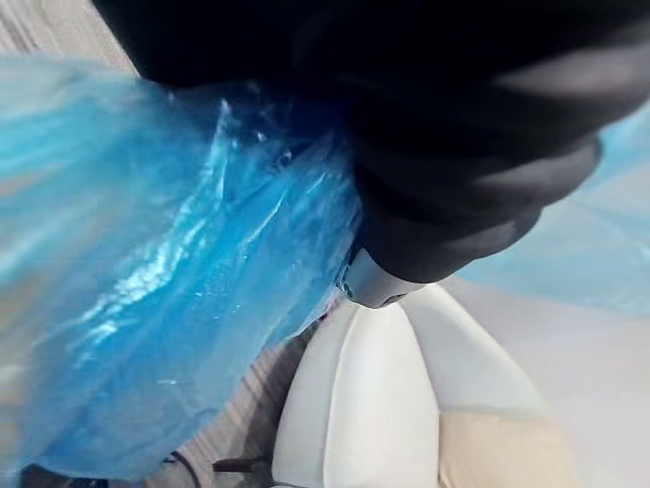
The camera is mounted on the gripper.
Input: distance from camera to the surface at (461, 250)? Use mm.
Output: 82 mm.
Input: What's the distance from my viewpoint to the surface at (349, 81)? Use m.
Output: 0.065 m.
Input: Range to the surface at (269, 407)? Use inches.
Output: 34.2 in.
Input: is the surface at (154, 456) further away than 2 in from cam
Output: Yes.
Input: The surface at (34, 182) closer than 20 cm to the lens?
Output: Yes.
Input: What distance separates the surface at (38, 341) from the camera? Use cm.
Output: 9.1 cm.
